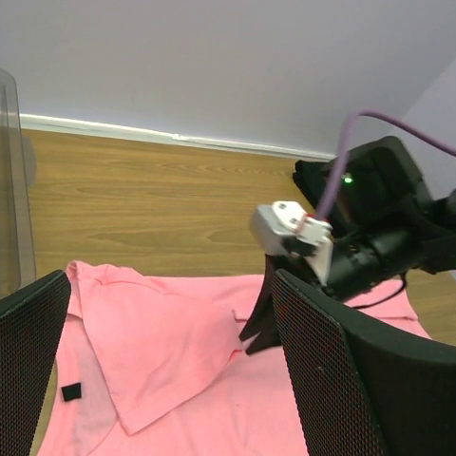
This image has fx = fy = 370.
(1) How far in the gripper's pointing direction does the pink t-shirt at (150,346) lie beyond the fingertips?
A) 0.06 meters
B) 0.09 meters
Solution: B
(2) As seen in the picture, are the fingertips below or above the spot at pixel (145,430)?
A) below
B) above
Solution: B
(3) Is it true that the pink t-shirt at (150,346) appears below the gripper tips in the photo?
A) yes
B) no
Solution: A
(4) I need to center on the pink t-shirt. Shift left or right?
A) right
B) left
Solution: B
